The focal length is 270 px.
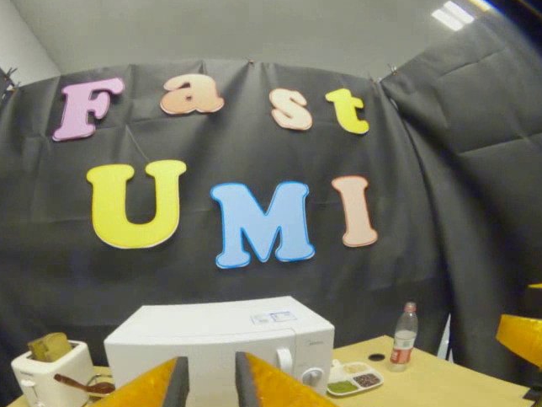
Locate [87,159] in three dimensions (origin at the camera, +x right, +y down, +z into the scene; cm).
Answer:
(-66.0, -20.9, 81.1)

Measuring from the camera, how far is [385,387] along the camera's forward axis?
1.671 ft

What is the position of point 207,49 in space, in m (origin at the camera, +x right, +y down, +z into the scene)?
(-0.475, -1.656, 2.082)

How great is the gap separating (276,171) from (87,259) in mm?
783

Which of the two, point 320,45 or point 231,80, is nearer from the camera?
point 231,80

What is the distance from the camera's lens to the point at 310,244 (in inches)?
39.02

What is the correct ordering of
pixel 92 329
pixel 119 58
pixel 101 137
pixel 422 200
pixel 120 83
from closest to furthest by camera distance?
pixel 92 329 → pixel 101 137 → pixel 120 83 → pixel 422 200 → pixel 119 58

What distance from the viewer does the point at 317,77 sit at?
1.370 m

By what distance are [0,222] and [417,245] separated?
1703mm

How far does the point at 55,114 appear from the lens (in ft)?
2.709

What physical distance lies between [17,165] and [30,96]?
47.0 cm

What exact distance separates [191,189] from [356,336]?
2.955 feet

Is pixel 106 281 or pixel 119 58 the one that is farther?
pixel 119 58

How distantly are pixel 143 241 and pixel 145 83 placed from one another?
0.839 m

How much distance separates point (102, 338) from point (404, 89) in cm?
197.6

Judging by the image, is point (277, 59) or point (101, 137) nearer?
point (101, 137)

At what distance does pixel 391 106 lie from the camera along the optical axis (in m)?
1.380

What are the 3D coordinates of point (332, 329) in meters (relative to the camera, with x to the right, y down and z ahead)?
(0.130, 0.264, 0.457)

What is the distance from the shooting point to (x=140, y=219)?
0.831 meters

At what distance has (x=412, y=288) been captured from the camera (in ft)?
3.327

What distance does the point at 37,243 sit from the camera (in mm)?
642

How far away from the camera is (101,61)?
6.318 ft

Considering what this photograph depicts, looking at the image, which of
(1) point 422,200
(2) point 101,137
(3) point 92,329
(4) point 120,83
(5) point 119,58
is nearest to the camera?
(3) point 92,329
